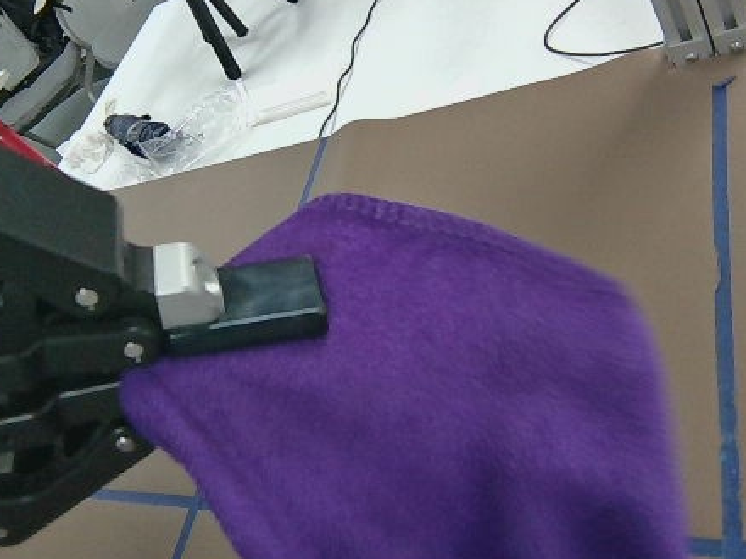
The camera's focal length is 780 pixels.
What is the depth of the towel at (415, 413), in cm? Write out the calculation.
Actual size ≈ 13.8 cm
Opposite edges: (126, 413), (667, 413)
Size in pixels = 667 − 126 = 541 px
Depth = focal length × actual size / size in pixels = 780 × 13.8 / 541 = 19.9 cm
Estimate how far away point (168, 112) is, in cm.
134.8
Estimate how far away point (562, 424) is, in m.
0.198
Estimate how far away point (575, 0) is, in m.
0.933
